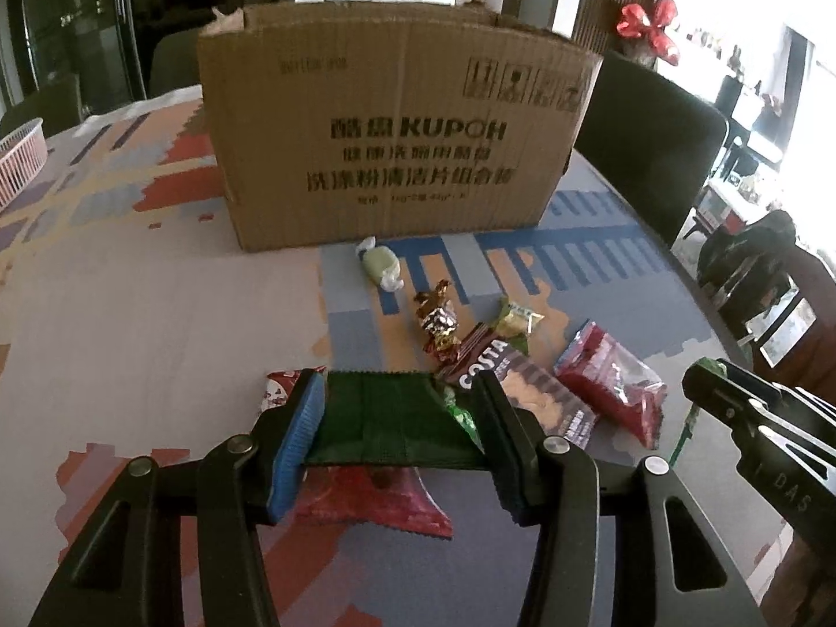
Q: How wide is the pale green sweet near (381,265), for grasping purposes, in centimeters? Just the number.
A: 2.3
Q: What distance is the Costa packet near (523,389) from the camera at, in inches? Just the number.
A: 6.6
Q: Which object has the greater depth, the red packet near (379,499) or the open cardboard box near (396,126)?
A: open cardboard box
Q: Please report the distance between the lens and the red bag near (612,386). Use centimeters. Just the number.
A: 16.6
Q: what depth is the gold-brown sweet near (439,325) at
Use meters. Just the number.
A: 0.188
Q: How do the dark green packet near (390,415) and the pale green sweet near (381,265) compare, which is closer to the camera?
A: dark green packet
